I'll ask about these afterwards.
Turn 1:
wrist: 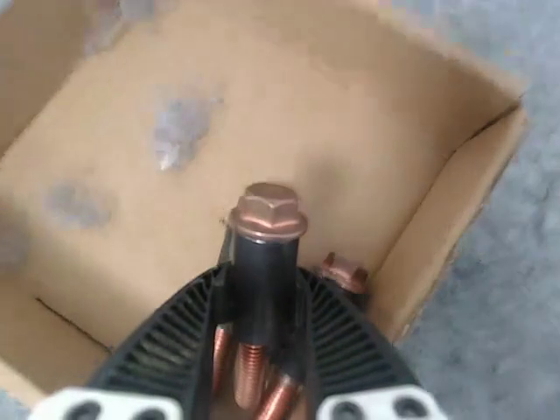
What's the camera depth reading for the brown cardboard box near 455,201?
12.8 cm.

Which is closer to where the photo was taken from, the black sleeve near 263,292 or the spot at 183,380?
That's the spot at 183,380.

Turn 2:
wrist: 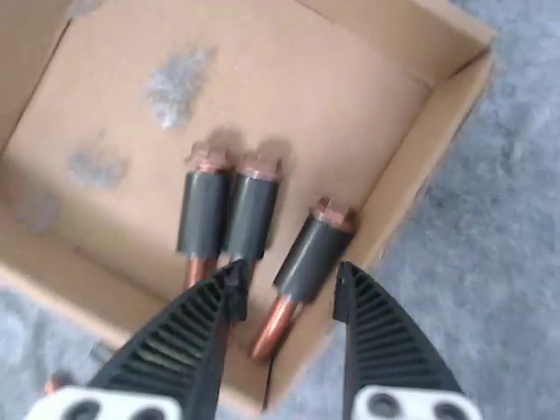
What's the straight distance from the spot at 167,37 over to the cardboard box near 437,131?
Looks like 12.3 cm.

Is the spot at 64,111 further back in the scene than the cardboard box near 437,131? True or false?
true

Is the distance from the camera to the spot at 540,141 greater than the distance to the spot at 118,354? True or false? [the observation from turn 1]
true

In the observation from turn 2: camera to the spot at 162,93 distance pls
Roughly 17.9 cm.

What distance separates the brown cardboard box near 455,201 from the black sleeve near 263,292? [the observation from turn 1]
Around 6.8 cm.

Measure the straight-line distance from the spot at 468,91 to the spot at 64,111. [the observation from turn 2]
17.0 cm

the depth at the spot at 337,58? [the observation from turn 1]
The camera is 16.5 cm from the spot at 337,58.

